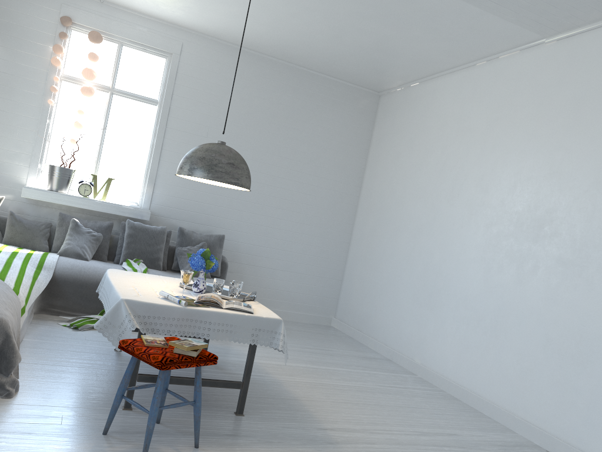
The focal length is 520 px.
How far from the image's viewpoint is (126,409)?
3.37 meters

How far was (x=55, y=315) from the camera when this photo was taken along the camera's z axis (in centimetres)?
535

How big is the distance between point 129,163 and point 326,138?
9.36ft

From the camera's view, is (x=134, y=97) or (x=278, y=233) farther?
(x=278, y=233)

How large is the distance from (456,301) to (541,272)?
1.14 metres

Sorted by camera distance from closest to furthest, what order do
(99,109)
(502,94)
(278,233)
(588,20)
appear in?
(588,20) < (502,94) < (99,109) < (278,233)

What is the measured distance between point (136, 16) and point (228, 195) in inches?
102

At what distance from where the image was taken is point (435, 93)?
6.70 m

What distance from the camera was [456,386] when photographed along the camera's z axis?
5361 millimetres

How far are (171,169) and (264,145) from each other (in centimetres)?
136

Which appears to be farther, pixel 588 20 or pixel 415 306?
pixel 415 306

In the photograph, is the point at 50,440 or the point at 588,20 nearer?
the point at 50,440

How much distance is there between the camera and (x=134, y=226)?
20.9 feet

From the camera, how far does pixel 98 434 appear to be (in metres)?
2.96

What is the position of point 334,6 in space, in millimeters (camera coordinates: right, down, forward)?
(340, -2347, 5341)

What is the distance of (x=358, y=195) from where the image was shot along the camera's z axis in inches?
319

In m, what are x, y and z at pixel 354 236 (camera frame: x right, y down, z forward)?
(0.83, 0.01, 8.00)

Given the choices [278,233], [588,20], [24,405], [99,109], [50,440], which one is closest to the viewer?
[50,440]

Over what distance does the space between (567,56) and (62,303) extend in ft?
18.0

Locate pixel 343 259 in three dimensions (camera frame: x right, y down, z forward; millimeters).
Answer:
(663, 369, 8106)

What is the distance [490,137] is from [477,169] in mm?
366

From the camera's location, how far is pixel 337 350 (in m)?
6.42

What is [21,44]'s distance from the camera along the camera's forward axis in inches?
246
